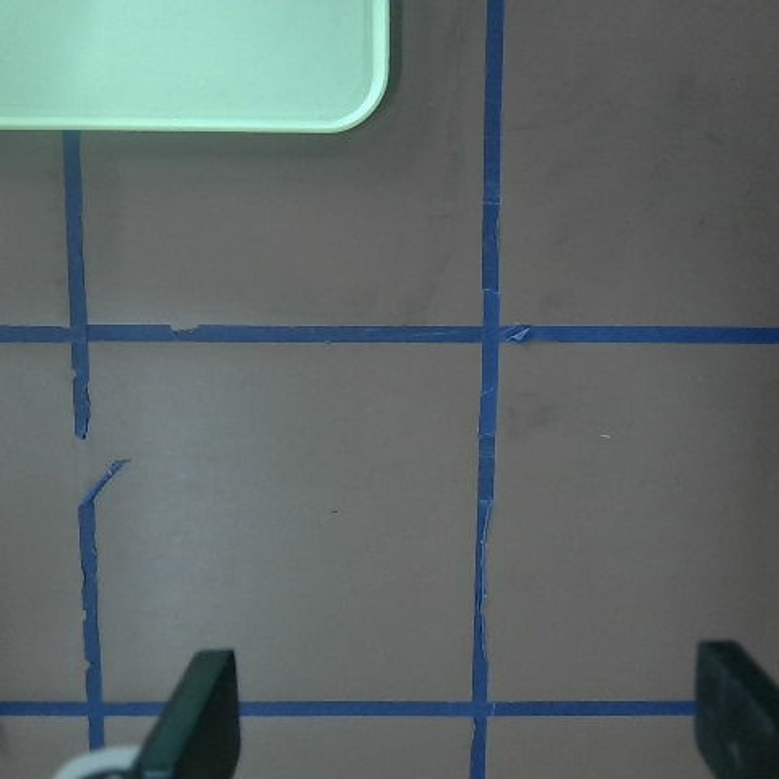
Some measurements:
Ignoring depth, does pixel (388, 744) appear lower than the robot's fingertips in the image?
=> yes
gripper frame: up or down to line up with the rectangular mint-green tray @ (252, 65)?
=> up
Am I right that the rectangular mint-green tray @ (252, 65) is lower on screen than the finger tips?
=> no
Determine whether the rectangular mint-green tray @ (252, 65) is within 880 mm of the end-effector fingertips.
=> yes
